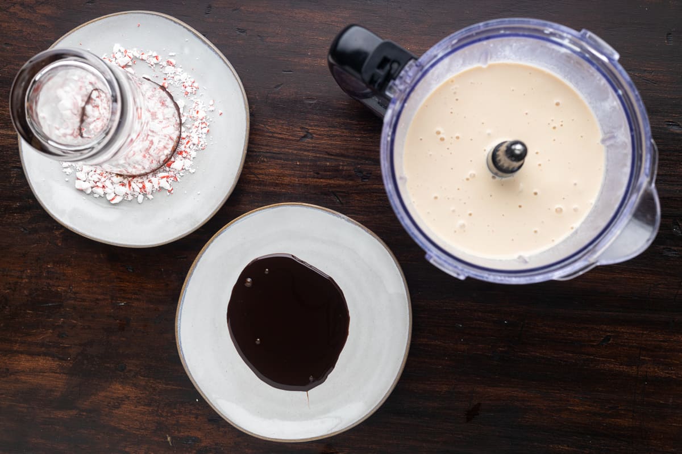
- Tell me the width of the clear glass jar @ (94, 112) in the real world. I need it in cm.
= 7.7
- Tell me the width of the clear plastic bowl @ (612, 112) in the real world. I need it in cm.
= 18.6
- Tell me the width of the round ceramic plate @ (357, 354) in the real world. I need it in cm.
= 19.6
